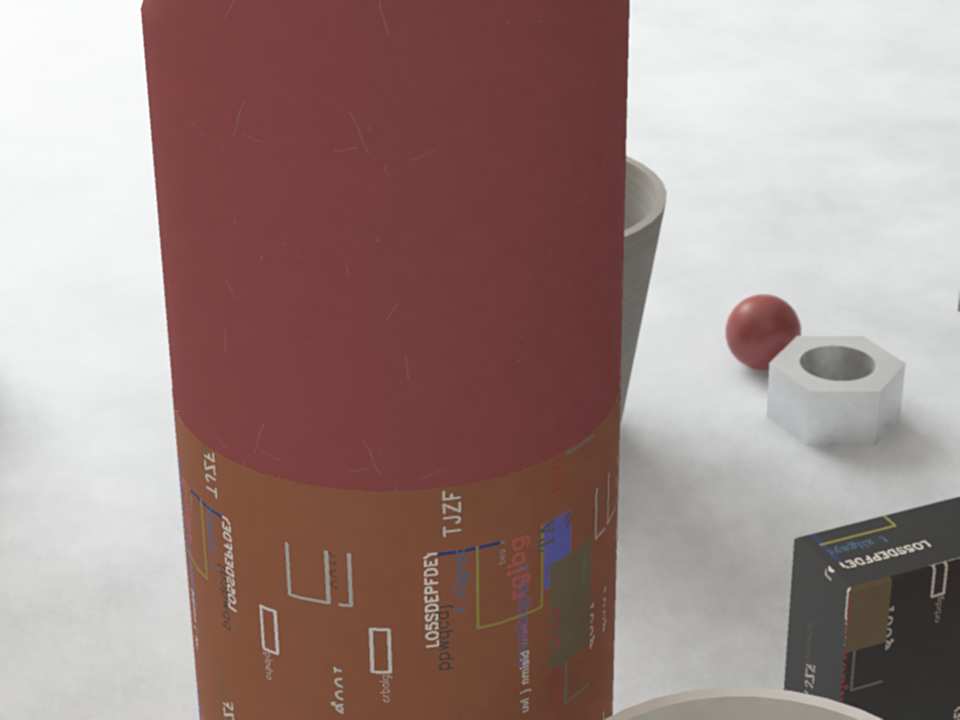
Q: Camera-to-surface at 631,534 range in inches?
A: 26 inches
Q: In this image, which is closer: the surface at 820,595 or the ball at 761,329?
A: the surface at 820,595
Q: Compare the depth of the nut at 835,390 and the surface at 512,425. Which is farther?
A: the nut at 835,390
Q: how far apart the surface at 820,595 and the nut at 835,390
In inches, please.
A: 8 inches
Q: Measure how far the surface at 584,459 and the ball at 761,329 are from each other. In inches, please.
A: 13 inches
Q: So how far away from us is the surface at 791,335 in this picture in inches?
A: 29 inches
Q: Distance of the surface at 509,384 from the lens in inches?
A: 15 inches
